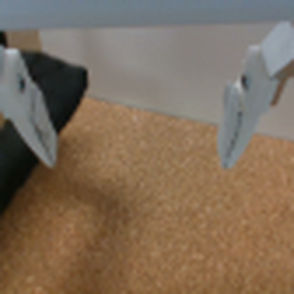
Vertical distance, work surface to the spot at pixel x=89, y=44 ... 78 millimeters
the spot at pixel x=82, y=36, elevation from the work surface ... 86 millimeters
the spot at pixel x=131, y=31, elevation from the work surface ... 104 millimeters
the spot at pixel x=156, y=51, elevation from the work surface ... 87 millimeters
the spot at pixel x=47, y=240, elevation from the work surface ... 0 millimeters
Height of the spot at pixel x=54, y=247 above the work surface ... 0 millimeters
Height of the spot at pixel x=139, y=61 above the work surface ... 69 millimeters
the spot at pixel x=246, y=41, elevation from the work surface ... 117 millimeters
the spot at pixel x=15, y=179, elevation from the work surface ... 149 millimeters
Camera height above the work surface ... 305 millimeters
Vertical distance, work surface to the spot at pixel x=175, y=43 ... 101 millimeters
